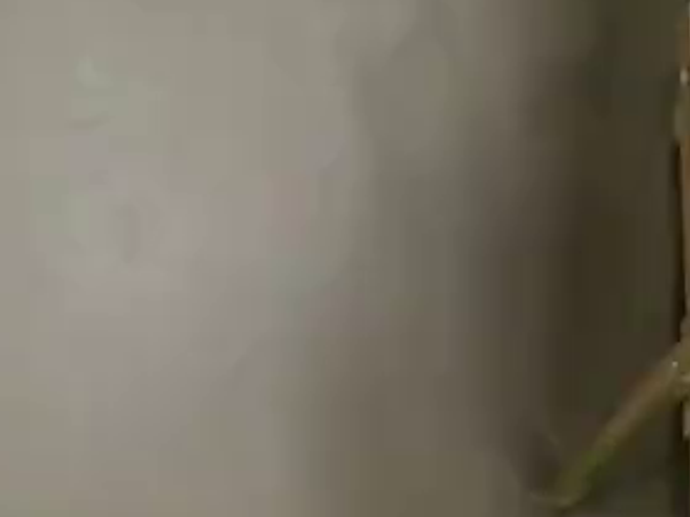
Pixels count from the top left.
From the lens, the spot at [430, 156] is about 550 millimetres away.
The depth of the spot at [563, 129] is 544 millimetres.
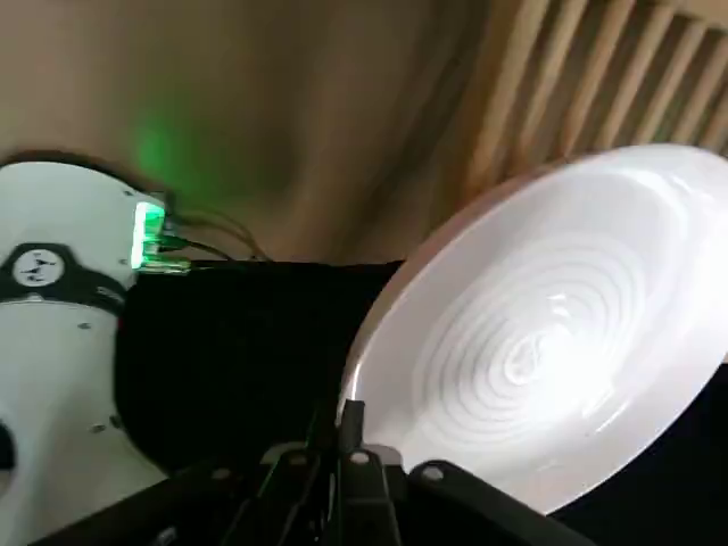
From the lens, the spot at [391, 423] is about 171 millimetres away.
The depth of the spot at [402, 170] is 536 millimetres.
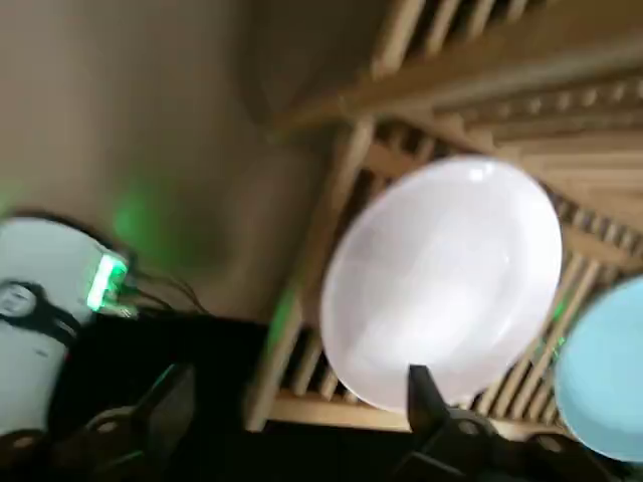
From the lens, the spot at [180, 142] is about 424 millimetres away.
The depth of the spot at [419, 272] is 260 millimetres.
